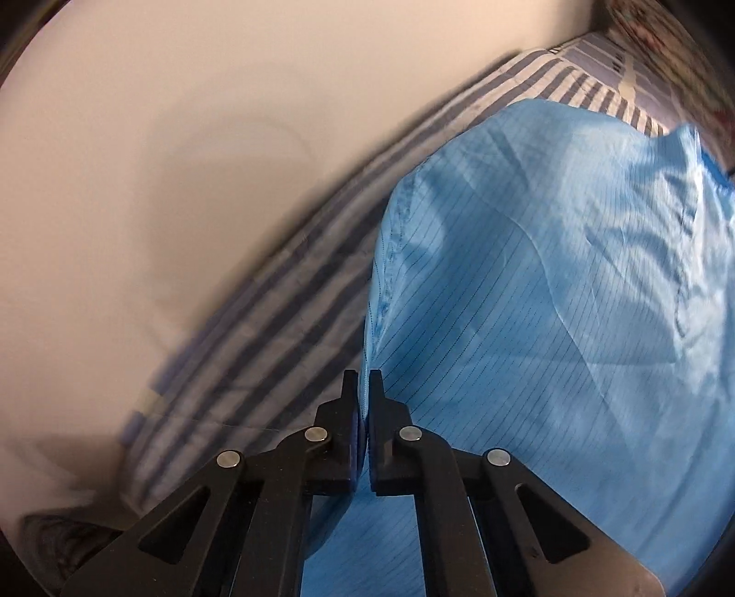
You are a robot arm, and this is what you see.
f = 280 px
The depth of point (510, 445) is 11 cm.
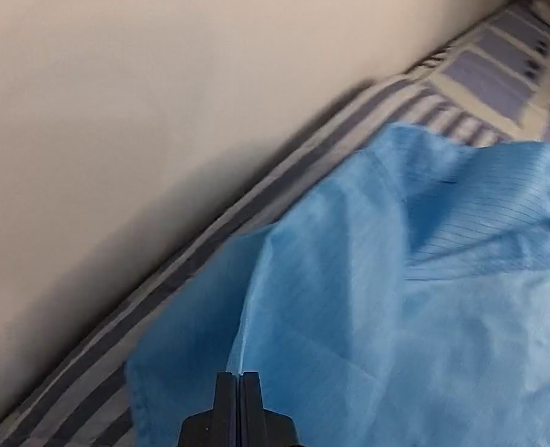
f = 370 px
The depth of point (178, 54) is 17 cm.
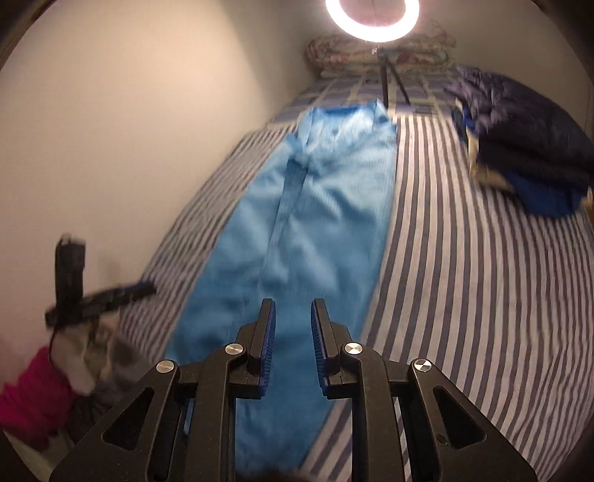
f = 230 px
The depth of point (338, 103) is 68 cm.
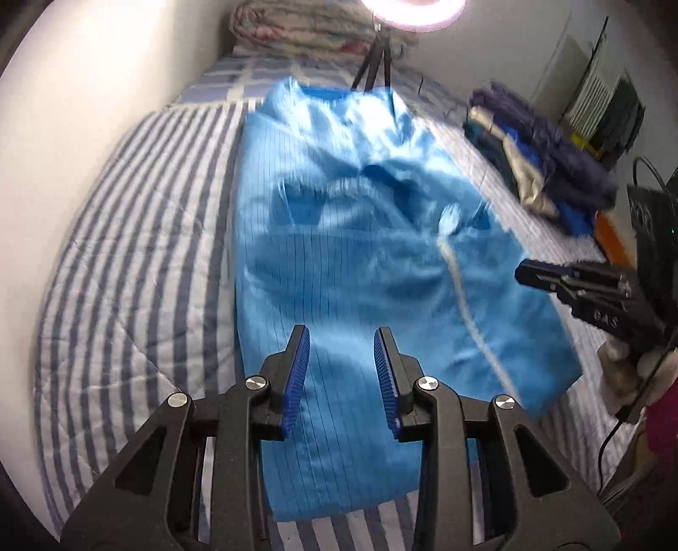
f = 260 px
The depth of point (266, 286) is 16 cm.
